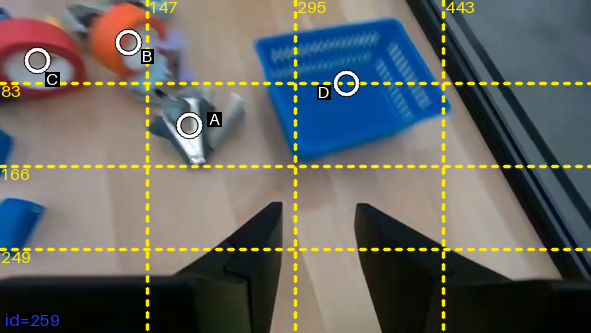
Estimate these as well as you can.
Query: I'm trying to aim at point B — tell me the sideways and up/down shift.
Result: It needs 148 mm to the left and 64 mm up.
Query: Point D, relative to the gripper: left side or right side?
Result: Right.
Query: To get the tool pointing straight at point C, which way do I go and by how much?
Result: Slide 213 mm to the left and 51 mm up.
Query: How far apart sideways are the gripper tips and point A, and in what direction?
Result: Maybe 108 mm to the left.
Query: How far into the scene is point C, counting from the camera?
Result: The camera is 234 mm from point C.
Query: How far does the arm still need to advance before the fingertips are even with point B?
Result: Estimated 170 mm.
